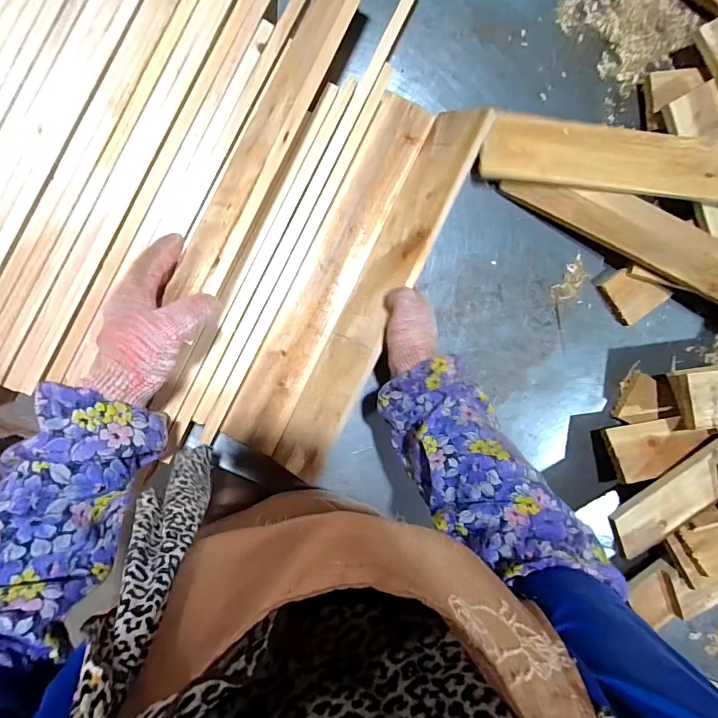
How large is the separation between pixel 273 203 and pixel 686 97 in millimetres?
603

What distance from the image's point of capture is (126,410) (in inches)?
13.19

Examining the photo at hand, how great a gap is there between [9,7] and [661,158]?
0.810m

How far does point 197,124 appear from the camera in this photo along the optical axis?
458 millimetres

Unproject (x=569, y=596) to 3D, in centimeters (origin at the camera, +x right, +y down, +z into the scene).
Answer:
(13.8, 15.6, 27.3)

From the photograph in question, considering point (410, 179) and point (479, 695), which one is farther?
point (410, 179)

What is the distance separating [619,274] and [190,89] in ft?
2.098

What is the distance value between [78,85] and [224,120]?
146 mm

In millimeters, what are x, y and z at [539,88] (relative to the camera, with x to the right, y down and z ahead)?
(262, -393, 607)

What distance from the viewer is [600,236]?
0.620 m

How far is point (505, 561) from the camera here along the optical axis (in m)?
0.345

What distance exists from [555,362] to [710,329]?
29.2cm

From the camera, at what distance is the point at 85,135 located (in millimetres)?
438

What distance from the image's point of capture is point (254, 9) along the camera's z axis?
459mm

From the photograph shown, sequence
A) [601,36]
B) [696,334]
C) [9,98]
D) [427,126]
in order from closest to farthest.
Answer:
[9,98], [427,126], [601,36], [696,334]

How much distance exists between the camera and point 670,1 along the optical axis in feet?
2.061

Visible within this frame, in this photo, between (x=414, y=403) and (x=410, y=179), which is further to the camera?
(x=410, y=179)

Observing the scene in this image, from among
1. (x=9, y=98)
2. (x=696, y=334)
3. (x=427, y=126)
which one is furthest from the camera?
(x=696, y=334)

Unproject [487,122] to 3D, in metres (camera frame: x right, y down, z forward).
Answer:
(0.161, -0.297, 0.525)

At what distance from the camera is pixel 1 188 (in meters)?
0.428

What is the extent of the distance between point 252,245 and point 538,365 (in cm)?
45.9

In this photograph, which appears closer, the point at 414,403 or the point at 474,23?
the point at 414,403

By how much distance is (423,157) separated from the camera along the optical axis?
1.851 feet
